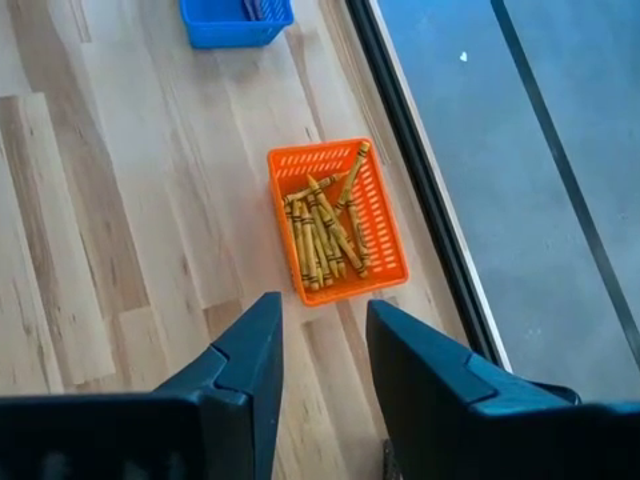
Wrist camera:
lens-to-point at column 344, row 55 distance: 53.0cm
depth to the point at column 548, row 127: 188.6cm
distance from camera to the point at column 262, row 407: 6.9cm
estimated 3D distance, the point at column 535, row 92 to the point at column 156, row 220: 194.2cm
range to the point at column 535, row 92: 190.7cm
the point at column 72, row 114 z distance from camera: 40.8cm
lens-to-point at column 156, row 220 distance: 41.5cm
